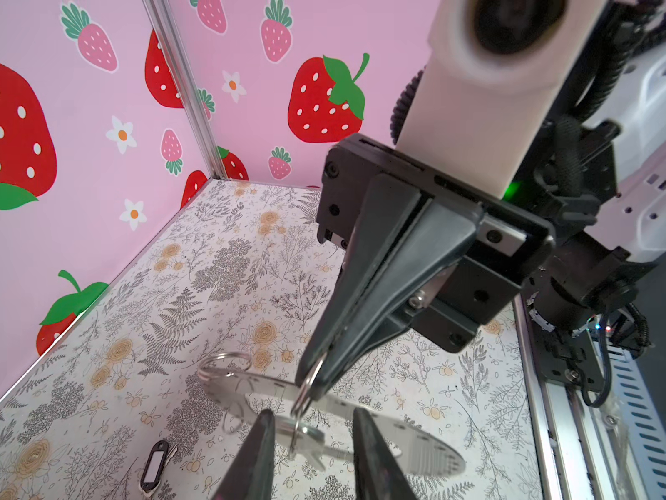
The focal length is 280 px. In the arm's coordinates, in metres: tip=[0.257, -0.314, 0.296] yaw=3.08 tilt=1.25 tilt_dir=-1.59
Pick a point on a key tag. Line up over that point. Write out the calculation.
Key tag: at (155, 465)
Where the gripper would land: (313, 424)
Gap right in the picture ≈ -0.235 m
Gap up in the picture ≈ 0.049 m, after correcting for the viewing angle (in raw pixels, the point is below the landing spot)
Picture right, in the arm's axes = (cos(yaw), sin(yaw)) = (cos(3.08), sin(3.08)) = (-0.998, 0.062)
Picture up, in the arm's axes = (-sin(yaw), cos(yaw)) = (-0.062, -0.998)
Move = gap right × picture right + gap up × picture up = -0.235 × (-0.998, 0.062) + 0.049 × (-0.062, -0.998) = (0.231, -0.063) m
Target = tip + move = (0.257, -0.314) + (0.231, -0.063) = (0.488, -0.377) m
Distance to move = √(0.231² + (-0.063)²) = 0.239 m
Lined up already (within 0.02 m)? 0.239 ≥ 0.02, so no
